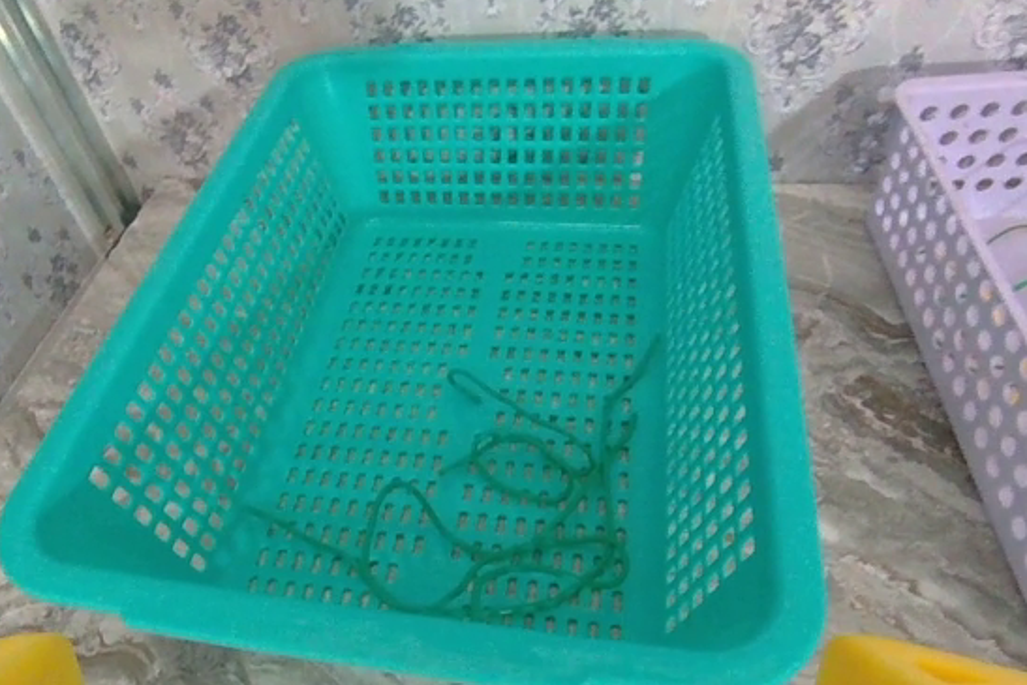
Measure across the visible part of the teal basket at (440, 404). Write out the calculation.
True size ≈ 26.1 cm
Opposite edges: (99, 353), (796, 373)
Size in pixels = sqrt((796 - 99)^2 + (373 - 353)^2) = 697 px
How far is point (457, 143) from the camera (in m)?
0.45
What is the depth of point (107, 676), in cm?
32.1
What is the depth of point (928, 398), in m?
0.36
